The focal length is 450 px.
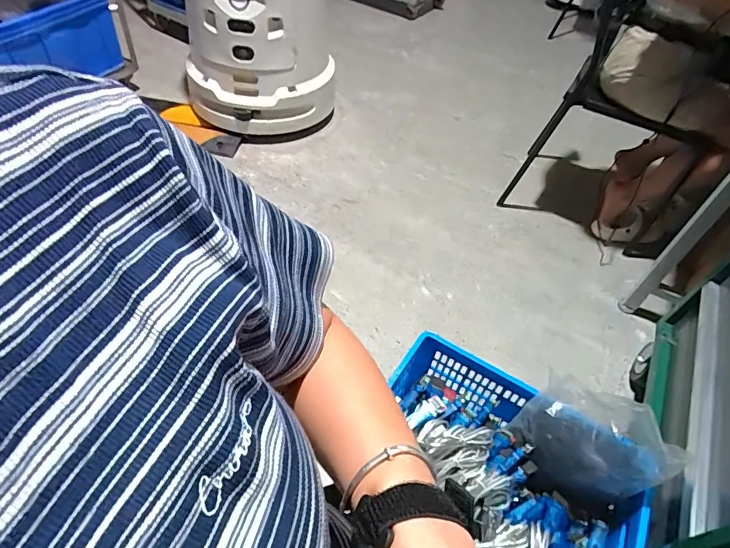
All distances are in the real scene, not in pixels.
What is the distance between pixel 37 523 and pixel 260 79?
5.855 ft

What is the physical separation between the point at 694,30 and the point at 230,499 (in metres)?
1.46

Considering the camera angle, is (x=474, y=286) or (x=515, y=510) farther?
(x=474, y=286)

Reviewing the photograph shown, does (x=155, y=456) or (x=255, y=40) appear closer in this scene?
(x=155, y=456)

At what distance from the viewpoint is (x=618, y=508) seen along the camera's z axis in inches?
33.56

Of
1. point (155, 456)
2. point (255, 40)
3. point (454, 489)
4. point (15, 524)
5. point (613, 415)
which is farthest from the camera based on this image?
point (255, 40)

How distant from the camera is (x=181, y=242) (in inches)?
7.67

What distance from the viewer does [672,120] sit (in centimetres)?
123.4

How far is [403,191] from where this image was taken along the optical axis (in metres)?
1.73

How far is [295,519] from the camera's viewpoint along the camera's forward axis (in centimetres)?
19.0

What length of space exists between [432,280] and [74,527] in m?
1.29

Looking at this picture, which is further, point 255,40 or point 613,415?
point 255,40

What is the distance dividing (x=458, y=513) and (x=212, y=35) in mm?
1874

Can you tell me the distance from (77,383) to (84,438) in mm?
19

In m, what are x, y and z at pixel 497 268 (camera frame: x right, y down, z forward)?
(0.424, -0.018, 1.470)

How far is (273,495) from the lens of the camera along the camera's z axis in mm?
187

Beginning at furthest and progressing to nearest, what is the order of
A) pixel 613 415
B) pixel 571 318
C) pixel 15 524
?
pixel 571 318 → pixel 613 415 → pixel 15 524

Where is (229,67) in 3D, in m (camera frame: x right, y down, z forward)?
(-0.519, -0.791, 1.721)

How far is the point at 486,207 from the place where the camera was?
1.67 m

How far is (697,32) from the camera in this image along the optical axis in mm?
1139

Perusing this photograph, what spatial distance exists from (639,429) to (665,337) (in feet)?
1.57

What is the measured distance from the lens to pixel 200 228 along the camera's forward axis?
20.2 cm

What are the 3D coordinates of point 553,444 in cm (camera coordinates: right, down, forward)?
(33.0, 29.9, 81.1)
